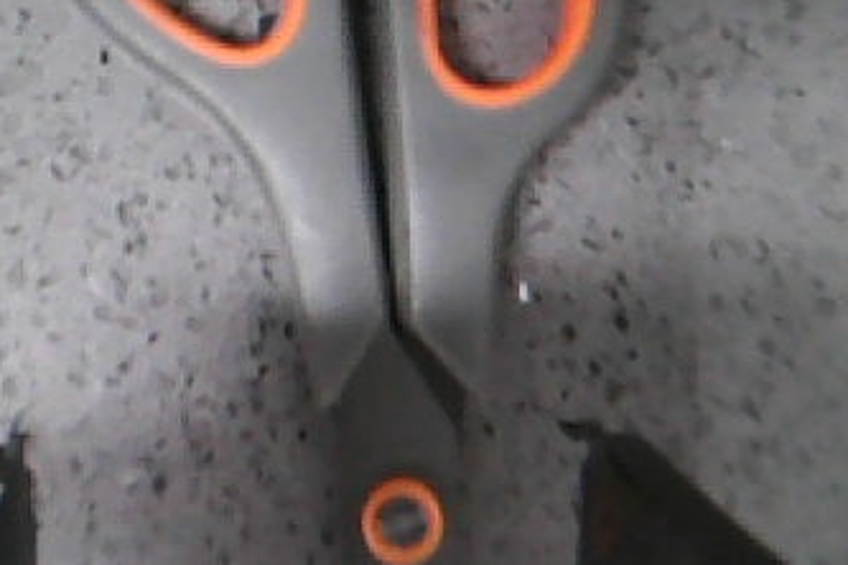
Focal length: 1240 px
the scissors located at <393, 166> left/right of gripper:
Right
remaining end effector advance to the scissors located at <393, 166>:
5.9 cm
